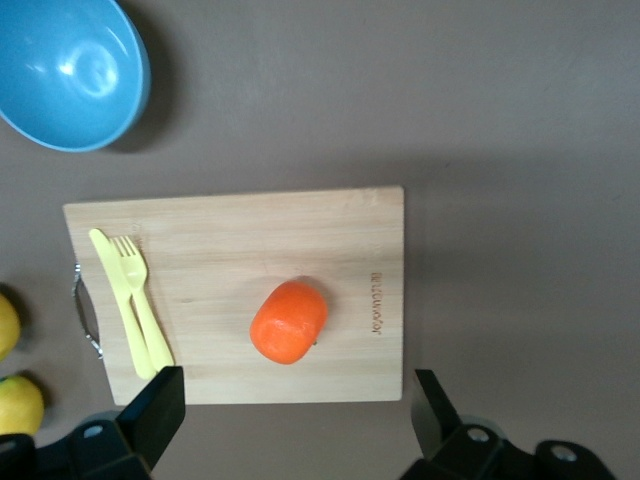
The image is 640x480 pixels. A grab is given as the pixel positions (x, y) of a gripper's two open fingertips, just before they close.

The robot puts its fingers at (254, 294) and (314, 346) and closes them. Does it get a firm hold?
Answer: Yes

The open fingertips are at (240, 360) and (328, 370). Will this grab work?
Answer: No

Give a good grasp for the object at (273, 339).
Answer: [[244, 309], [334, 328]]

